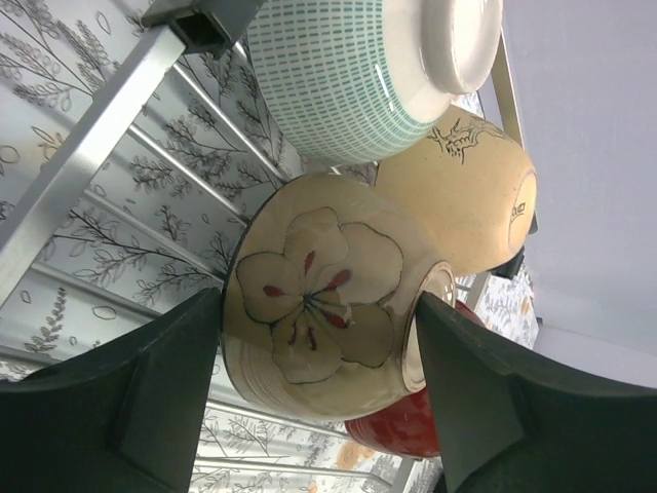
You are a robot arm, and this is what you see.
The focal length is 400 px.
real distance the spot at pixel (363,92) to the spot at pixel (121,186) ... 10.1 cm
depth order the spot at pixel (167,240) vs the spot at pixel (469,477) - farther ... the spot at pixel (167,240)
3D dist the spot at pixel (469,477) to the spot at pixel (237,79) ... 18.1 cm
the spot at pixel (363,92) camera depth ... 13.0 cm
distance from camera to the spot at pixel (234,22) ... 8.5 cm
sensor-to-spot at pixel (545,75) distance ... 39.4 cm
